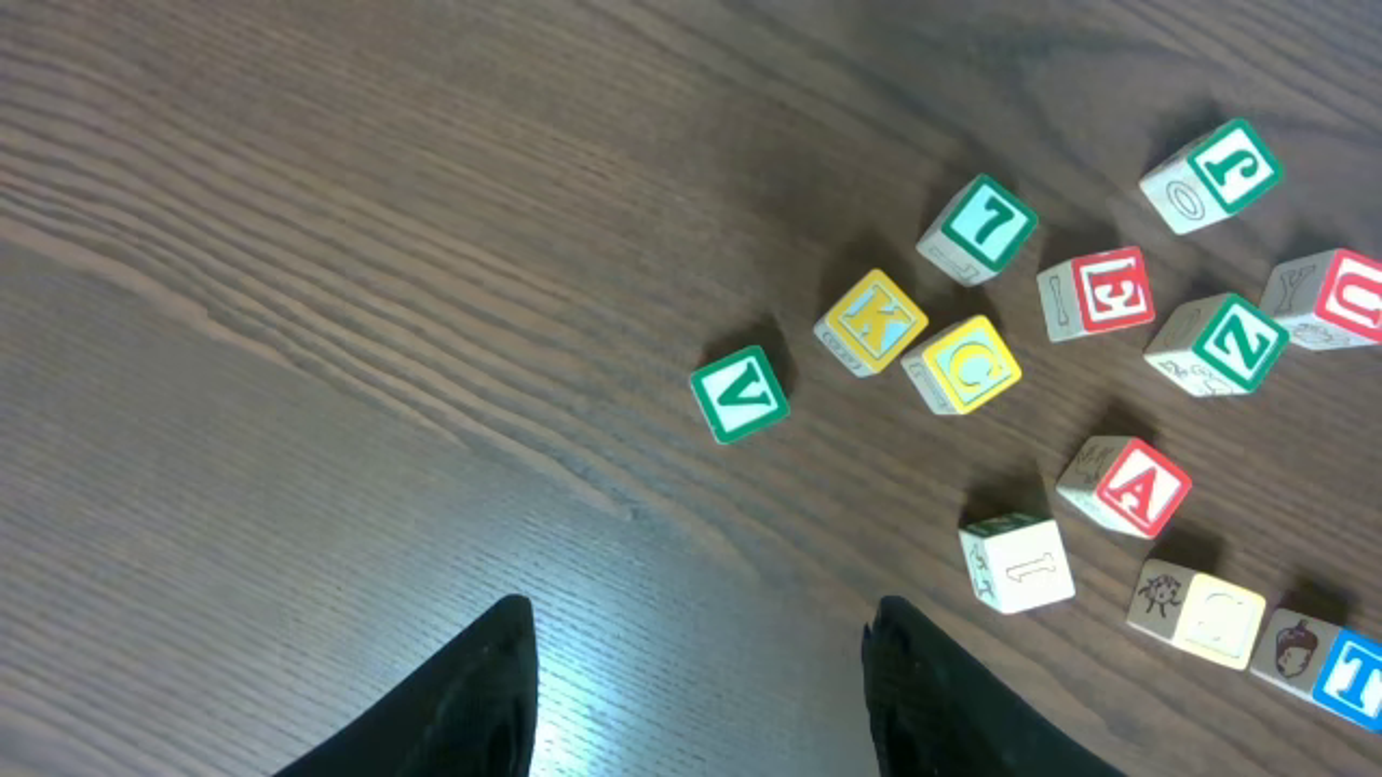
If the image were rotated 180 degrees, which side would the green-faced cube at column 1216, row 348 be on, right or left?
left
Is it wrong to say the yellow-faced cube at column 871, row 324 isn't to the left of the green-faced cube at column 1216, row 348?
yes
